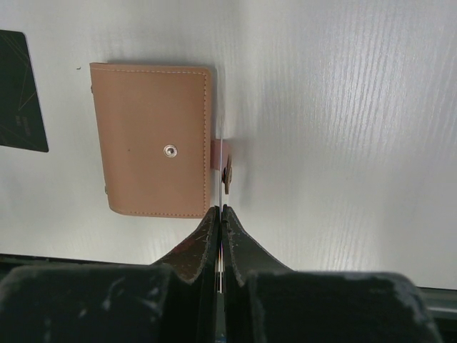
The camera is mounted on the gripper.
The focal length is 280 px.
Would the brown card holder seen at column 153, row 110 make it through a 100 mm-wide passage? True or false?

true

